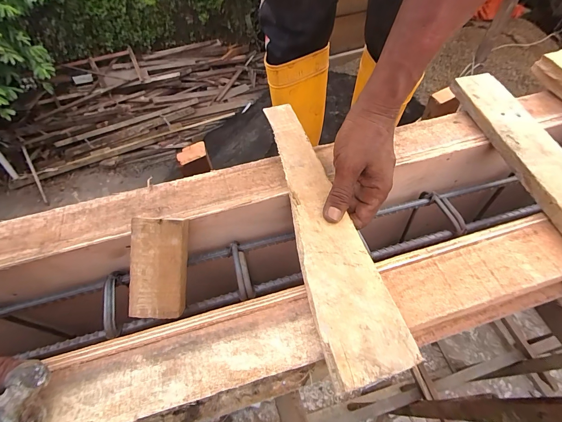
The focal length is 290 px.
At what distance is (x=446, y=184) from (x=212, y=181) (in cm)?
34.3

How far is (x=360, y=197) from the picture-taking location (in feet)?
1.025

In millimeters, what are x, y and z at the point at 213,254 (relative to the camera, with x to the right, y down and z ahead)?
(-84, 54, 361)

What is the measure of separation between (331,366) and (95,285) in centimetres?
28.0

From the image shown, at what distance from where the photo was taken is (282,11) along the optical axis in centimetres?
42.0

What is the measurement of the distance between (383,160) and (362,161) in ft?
0.074

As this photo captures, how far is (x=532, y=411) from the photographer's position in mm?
704

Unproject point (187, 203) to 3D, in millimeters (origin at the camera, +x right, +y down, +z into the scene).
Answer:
(-110, -9, 342)

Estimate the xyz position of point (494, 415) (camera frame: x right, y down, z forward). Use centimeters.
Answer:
(60.0, 57.6, 81.9)

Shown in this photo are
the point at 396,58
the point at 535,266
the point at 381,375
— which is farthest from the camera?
the point at 535,266

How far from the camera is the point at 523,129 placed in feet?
1.196

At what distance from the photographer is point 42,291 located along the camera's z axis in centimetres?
35.1

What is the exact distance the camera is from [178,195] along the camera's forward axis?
0.351 meters

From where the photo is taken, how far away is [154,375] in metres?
0.245

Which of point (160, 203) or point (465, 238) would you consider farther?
point (160, 203)

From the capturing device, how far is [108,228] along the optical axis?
1.067ft

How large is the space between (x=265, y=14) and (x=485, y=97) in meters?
0.348

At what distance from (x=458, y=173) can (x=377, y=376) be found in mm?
325

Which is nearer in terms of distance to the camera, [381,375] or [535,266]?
[381,375]

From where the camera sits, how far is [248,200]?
34.3 centimetres

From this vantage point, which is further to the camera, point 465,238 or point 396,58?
point 465,238

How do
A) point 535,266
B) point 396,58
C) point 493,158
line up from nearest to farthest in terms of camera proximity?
point 396,58 → point 535,266 → point 493,158

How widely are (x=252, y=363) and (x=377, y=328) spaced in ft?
0.362
